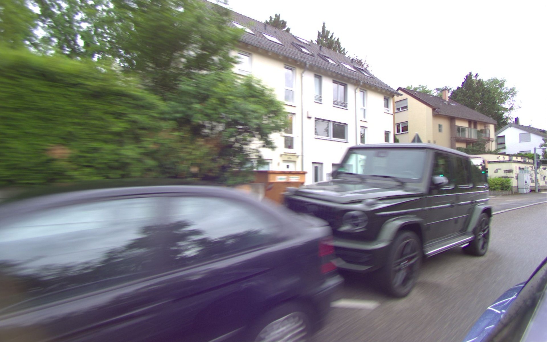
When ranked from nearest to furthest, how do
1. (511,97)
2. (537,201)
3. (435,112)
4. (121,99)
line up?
(121,99)
(537,201)
(435,112)
(511,97)

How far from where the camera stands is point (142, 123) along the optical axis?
18.6ft

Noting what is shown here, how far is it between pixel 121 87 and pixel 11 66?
1576 millimetres

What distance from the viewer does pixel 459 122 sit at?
31.6 m

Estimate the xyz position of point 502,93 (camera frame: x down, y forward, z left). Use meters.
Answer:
(-18.46, 73.00, -60.11)

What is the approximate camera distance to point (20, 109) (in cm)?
452

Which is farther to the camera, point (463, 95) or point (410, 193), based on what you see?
point (463, 95)

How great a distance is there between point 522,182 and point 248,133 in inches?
960

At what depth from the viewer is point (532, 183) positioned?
70.5 feet

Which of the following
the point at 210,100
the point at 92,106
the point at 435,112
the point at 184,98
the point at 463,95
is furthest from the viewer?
the point at 463,95

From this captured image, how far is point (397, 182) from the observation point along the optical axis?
420 centimetres

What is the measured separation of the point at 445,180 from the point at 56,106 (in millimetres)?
6552

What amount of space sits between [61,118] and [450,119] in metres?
35.6

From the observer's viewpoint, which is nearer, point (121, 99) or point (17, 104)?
point (17, 104)

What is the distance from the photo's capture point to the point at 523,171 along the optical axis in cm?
2133

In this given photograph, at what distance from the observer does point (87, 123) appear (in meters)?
5.12

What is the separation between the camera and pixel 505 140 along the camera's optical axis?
154 feet

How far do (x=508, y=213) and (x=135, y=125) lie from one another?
12.7 metres

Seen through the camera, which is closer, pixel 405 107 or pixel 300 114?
pixel 300 114

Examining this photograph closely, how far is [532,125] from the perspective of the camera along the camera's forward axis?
46.1 metres

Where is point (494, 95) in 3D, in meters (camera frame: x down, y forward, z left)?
(-15.68, 63.69, -50.62)

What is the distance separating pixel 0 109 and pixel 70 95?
95cm

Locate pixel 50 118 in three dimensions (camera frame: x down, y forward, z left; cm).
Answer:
(-80, 477, 370)
